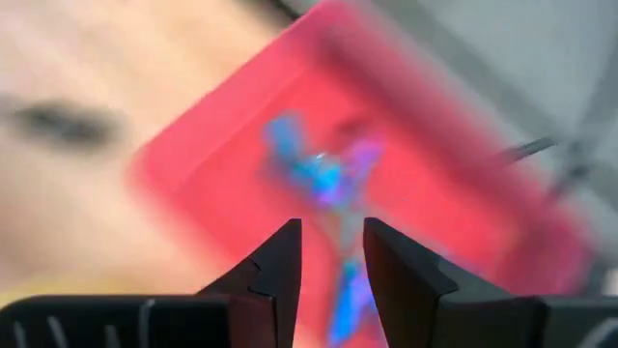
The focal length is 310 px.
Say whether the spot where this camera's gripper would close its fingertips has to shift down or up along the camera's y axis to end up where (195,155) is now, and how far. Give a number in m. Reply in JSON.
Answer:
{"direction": "up", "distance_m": 0.034}

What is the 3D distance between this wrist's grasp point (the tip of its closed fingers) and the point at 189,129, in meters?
0.131

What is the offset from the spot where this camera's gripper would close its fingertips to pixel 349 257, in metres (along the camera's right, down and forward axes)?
(0.023, 0.045, 0.133)

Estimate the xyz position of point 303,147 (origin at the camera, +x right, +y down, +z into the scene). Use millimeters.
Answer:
(-2, -23, 256)

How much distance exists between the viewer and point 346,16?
0.218 meters

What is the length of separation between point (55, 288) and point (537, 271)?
1.102 ft

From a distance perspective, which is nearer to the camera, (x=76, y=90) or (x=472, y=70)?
(x=76, y=90)

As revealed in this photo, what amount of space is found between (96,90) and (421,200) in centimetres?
27.2

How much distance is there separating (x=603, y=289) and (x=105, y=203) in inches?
15.91

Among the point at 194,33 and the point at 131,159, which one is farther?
the point at 194,33

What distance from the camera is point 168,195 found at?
0.740ft

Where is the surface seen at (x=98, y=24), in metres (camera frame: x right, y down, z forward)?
(-0.163, -0.118, 0.244)

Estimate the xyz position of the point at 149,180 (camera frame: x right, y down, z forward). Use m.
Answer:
(-0.112, 0.003, 0.221)

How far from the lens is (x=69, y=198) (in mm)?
212

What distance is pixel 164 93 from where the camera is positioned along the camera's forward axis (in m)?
0.243

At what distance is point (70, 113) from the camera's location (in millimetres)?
224

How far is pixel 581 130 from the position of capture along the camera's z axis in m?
0.345

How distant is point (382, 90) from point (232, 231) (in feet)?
0.524

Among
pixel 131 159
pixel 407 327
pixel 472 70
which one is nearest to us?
pixel 407 327

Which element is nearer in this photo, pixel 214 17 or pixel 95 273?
pixel 95 273

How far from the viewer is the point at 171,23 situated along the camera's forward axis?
0.844ft

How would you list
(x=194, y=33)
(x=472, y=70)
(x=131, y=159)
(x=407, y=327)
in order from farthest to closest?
(x=472, y=70) > (x=194, y=33) > (x=131, y=159) > (x=407, y=327)

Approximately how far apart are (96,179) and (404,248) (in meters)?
0.222

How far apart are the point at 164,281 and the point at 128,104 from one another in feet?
0.436

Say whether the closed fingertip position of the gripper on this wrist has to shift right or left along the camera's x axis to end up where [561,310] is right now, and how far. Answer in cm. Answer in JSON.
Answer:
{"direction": "right", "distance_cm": 1.8}

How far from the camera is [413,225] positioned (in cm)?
26.0

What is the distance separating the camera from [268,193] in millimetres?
241
